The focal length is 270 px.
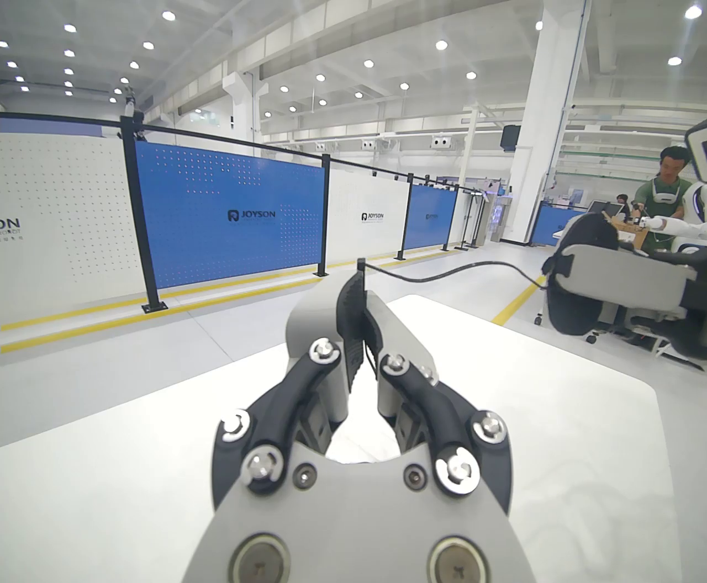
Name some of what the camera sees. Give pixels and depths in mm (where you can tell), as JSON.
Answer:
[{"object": "white table", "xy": [553, 419], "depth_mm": 391}, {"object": "thin black plastic zip tie", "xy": [412, 280]}]

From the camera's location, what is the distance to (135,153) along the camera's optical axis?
4.918ft

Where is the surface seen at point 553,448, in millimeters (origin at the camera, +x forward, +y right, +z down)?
(342, 264, 213)

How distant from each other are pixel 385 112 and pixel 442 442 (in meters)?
6.989

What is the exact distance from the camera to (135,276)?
174.4cm

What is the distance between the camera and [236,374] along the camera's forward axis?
0.425 m

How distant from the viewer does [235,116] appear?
5758mm

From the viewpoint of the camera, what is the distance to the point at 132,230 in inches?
64.95

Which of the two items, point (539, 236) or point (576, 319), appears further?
point (539, 236)

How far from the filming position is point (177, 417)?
0.337 metres

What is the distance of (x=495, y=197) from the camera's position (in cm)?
449.5

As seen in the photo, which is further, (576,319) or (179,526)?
(179,526)

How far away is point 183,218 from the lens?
1.776 meters

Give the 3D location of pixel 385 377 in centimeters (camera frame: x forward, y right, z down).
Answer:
(9.1, 0.9, 3.0)

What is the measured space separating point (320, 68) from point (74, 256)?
6.330 m

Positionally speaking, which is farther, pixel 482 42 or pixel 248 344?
pixel 482 42

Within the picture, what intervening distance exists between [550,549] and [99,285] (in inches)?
93.25

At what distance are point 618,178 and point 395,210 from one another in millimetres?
4502
